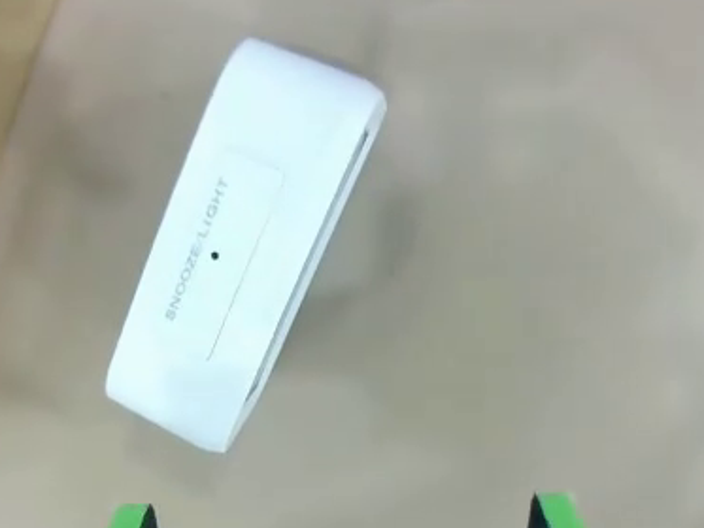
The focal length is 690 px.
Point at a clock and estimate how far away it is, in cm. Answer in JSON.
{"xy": [244, 287], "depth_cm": 21.2}
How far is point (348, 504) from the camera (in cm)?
30.5
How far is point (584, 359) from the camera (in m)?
0.282
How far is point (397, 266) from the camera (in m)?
0.279
